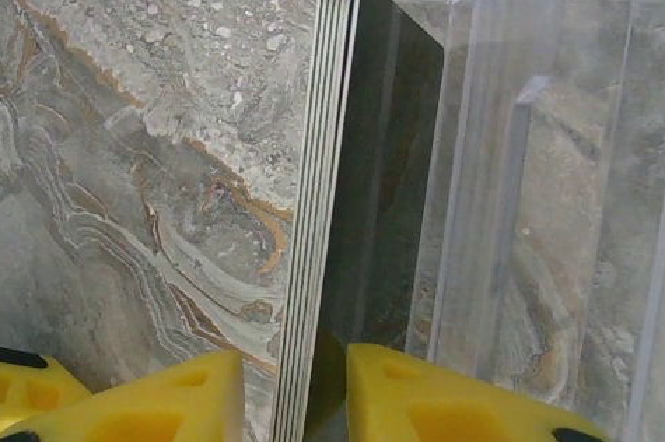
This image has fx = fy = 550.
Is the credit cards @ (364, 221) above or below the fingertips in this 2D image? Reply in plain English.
The credit cards @ (364, 221) appears above the fingertips in the 2D image.
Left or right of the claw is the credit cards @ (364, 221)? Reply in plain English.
Compared with the jaws, the credit cards @ (364, 221) is off to the right.
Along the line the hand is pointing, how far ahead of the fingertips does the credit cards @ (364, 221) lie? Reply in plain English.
Measured along the approach axis, the fingertips are short of the credit cards @ (364, 221) by 10 mm.
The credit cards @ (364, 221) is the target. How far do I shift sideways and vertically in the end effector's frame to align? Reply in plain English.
To line the gripper up with the credit cards @ (364, 221) in its own frame, it should move 12 mm right and 24 mm up.
